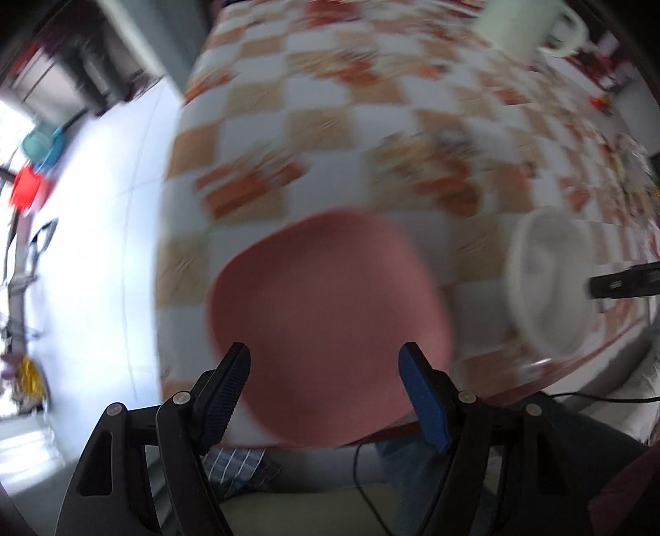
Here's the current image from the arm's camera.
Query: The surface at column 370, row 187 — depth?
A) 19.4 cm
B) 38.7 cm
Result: A
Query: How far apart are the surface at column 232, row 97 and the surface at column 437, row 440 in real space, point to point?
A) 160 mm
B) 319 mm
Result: B
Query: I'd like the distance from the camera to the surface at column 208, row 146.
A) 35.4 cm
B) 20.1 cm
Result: B
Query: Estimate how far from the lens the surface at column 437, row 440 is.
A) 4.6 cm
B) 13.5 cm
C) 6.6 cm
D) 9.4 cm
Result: C
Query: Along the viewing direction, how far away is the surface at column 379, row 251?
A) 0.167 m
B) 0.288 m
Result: A
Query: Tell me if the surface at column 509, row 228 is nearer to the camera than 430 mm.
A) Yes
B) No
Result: A
